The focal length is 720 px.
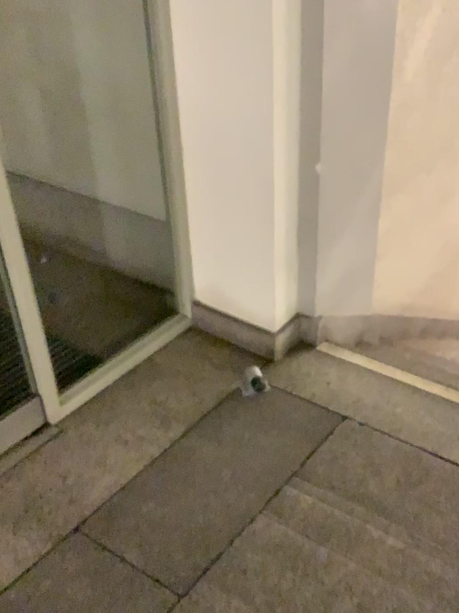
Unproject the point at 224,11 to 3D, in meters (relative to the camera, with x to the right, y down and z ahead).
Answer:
(-0.01, -0.78, 1.94)

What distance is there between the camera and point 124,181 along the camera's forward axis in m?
2.70

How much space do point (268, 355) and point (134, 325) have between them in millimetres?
521

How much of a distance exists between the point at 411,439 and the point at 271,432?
41 centimetres

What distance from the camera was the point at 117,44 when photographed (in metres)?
2.41

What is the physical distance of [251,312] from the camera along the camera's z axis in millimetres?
2396

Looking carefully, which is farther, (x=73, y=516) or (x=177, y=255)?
(x=177, y=255)

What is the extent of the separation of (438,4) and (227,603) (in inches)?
88.0

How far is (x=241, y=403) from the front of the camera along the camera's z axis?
2234mm

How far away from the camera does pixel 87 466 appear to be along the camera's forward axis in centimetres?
202

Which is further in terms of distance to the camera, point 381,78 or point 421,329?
point 421,329

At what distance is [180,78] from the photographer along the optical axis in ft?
7.02

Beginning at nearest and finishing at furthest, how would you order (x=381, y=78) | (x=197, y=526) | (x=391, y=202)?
(x=197, y=526)
(x=381, y=78)
(x=391, y=202)

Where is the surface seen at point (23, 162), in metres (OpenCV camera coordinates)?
(-0.85, -0.60, 3.04)

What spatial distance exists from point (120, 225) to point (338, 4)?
4.01 feet

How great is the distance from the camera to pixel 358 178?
7.98 ft

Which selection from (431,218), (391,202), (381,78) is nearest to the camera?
(381,78)

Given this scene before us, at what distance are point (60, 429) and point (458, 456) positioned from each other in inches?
45.8

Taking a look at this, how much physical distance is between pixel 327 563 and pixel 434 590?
0.83 ft

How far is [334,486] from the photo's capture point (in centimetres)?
191

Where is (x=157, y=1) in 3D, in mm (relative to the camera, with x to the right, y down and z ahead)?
(-200, -852, 2056)

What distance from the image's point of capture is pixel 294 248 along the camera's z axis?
90.0 inches
